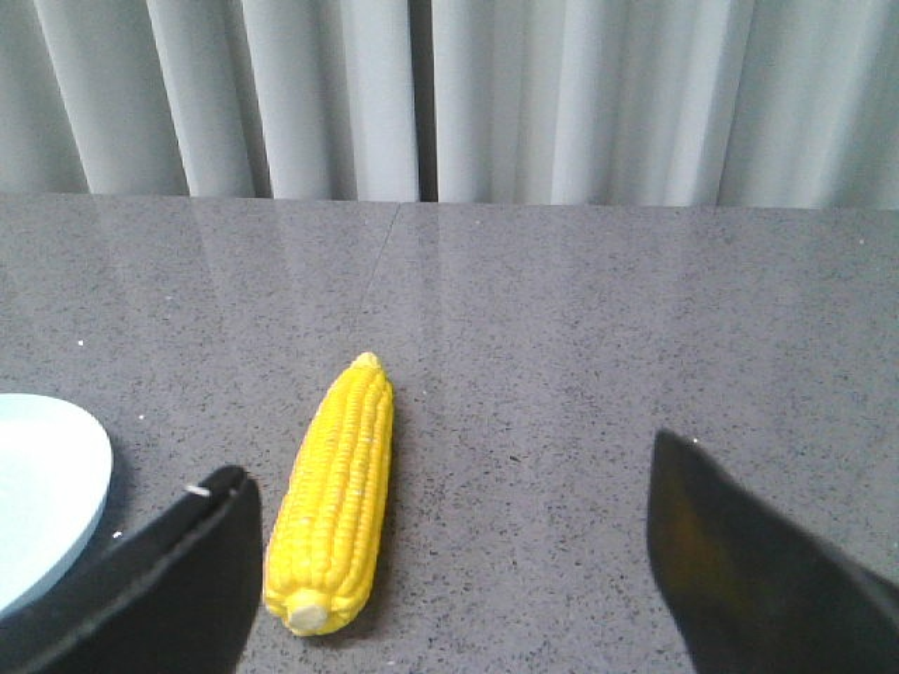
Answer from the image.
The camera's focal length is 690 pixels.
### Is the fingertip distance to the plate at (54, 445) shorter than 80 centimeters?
yes

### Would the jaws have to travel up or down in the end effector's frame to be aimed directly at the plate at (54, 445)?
The gripper should go down.

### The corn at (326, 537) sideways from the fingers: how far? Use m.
From here, 0.054 meters to the left.

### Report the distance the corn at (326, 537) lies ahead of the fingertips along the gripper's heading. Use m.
0.145 meters ahead.

